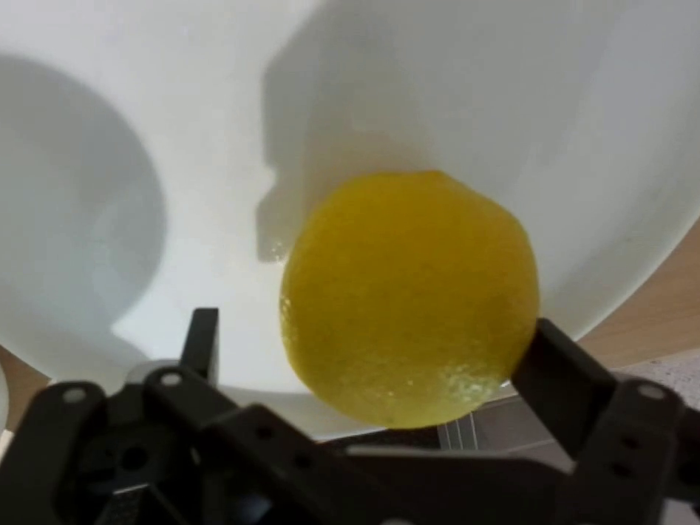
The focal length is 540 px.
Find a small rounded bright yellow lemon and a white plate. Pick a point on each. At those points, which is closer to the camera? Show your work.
Small rounded bright yellow lemon: at (410, 298), depth ≈ 14.1 cm
White plate: at (98, 146), depth ≈ 16.4 cm
Depths: 14.1 < 16.4
Answer: small rounded bright yellow lemon
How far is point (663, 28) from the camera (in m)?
0.16
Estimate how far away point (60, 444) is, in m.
0.09
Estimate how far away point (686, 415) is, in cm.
11.4
